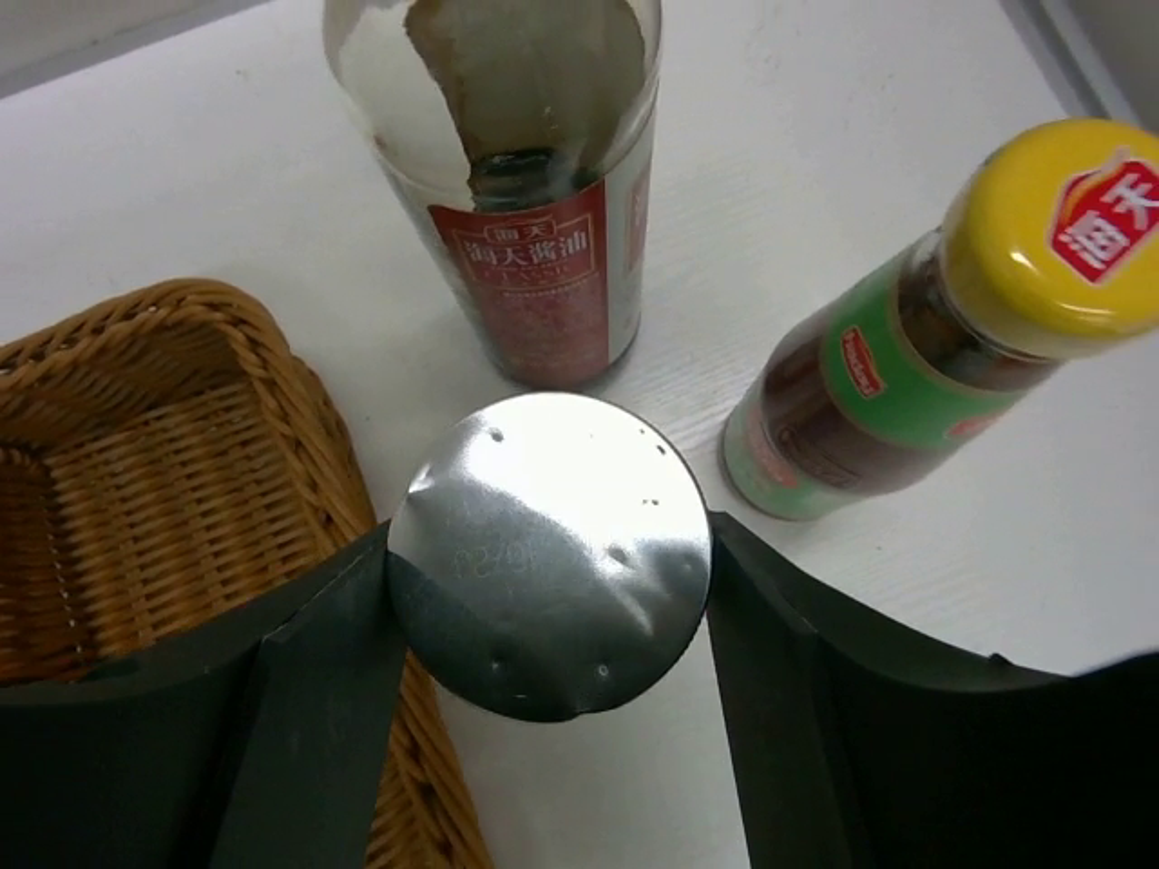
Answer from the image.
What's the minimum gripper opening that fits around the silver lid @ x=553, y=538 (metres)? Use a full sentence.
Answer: The physical width of the silver lid @ x=553, y=538 comes out to 0.053 metres.
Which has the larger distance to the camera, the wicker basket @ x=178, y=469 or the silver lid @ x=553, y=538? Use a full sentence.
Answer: Of the two, the wicker basket @ x=178, y=469 and the silver lid @ x=553, y=538, the farther is the wicker basket.
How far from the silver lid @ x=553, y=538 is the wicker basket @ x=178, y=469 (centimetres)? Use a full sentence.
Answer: Between the wicker basket @ x=178, y=469 and the silver lid @ x=553, y=538, the distance is 22.5 centimetres.
